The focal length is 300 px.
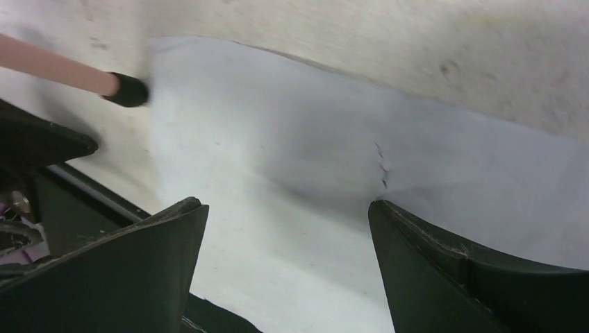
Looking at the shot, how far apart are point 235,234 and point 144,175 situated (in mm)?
90

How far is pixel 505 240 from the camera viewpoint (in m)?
0.14

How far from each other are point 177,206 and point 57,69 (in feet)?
0.31

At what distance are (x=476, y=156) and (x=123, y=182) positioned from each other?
25.8cm

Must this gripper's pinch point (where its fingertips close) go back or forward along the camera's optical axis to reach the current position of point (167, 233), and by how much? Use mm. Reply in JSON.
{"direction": "back", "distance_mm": 46}

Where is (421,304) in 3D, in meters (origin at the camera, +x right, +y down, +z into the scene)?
(0.040, 0.043, 0.092)

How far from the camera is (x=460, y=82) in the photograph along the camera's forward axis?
0.392 feet

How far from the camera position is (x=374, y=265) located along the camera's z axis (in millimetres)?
172

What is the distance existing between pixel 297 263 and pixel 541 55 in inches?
6.44

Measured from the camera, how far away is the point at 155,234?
0.10 m

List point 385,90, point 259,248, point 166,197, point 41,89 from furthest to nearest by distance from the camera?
point 41,89 → point 166,197 → point 259,248 → point 385,90

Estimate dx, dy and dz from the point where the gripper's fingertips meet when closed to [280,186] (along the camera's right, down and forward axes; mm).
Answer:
(-4, -6, 32)

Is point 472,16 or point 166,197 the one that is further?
point 166,197

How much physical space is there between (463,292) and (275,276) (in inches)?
6.34

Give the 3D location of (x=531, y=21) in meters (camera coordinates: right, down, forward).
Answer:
(0.083, -0.050, 0.103)

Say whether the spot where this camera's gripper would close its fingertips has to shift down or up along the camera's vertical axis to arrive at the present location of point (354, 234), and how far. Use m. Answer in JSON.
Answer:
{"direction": "down", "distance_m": 0.020}

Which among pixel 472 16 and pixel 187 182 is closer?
pixel 472 16

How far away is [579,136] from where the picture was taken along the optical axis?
4.29 inches

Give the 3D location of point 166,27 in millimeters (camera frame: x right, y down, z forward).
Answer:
(-73, -81, 174)

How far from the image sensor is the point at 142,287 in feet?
0.28

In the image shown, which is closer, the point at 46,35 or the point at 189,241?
the point at 189,241

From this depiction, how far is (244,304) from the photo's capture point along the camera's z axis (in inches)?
9.63

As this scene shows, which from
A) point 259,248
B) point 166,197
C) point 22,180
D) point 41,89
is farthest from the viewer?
point 22,180

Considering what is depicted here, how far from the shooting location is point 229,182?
19.9 centimetres

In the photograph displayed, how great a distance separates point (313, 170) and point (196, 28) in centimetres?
10.2

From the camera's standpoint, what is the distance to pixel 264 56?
0.15 metres

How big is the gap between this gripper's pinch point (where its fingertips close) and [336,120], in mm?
48
